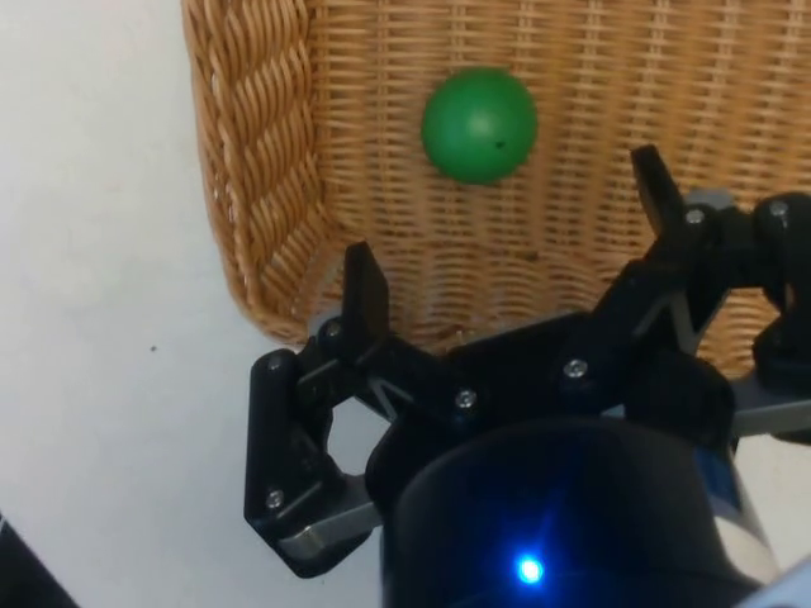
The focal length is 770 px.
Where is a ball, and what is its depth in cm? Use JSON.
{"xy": [479, 123], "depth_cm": 27.6}
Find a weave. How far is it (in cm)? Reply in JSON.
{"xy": [252, 191], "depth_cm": 30.5}
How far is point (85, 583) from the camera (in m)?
0.518
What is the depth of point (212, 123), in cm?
28.0
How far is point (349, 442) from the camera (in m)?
0.427
